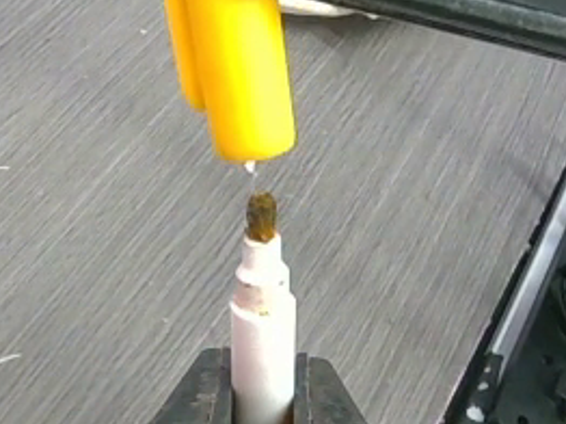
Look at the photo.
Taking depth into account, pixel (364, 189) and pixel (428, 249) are 1.9 inches apart.
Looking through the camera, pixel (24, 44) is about 17.2 inches away.
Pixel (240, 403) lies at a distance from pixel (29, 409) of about 9.8 inches.
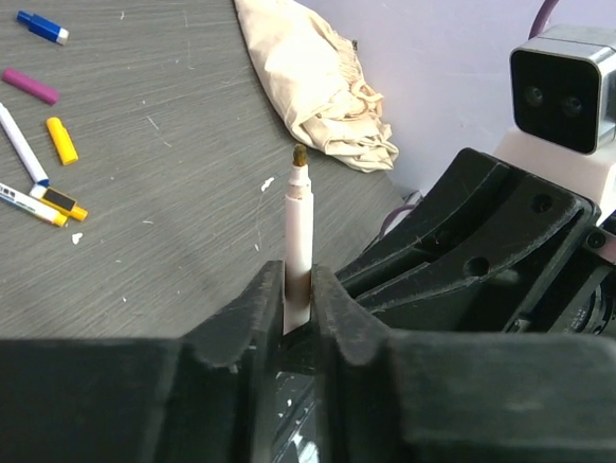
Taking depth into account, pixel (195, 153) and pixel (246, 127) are 3.8 inches apart.
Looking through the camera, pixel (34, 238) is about 12.2 inches away.
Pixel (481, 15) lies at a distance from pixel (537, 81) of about 21.3 inches.
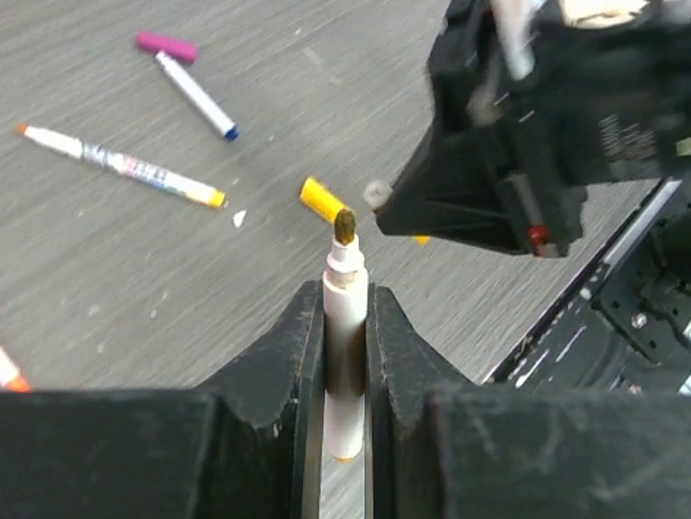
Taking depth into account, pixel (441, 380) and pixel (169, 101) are 14.2 inches apart.
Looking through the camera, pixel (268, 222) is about 15.3 inches away.
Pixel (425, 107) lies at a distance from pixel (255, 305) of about 8.5 inches.
